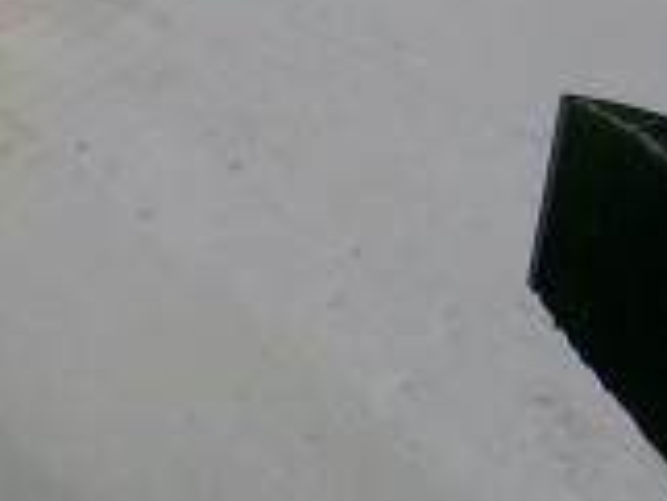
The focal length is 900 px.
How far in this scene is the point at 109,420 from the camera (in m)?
0.19

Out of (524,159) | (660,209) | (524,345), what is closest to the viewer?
(660,209)

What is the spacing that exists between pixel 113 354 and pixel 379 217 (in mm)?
87

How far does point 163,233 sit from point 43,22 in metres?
0.10

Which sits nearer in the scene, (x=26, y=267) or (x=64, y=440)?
(x=64, y=440)

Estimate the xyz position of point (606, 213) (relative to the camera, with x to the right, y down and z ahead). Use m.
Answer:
(0.030, -0.004, 0.109)

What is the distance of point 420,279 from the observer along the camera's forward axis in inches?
9.58

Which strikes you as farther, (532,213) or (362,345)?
(532,213)

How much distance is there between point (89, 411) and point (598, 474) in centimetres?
11.2

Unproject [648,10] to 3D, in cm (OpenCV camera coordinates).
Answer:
(11.6, -9.1, 36.6)

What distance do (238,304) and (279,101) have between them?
0.08 m

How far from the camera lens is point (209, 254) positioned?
23.2 centimetres

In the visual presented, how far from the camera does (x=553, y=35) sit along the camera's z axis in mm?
341

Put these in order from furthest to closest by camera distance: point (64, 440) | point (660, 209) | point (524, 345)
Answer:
1. point (524, 345)
2. point (64, 440)
3. point (660, 209)

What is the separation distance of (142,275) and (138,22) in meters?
0.11

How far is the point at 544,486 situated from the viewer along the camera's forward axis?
21.0 centimetres

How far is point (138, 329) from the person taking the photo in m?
0.21

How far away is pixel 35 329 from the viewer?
0.669 ft

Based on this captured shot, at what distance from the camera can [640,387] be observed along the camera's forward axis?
0.342ft

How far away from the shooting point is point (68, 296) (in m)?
0.21

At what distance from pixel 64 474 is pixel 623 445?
125mm

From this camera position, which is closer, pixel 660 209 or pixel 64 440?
pixel 660 209

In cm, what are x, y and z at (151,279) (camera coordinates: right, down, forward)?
(-4.6, 0.7, 22.2)
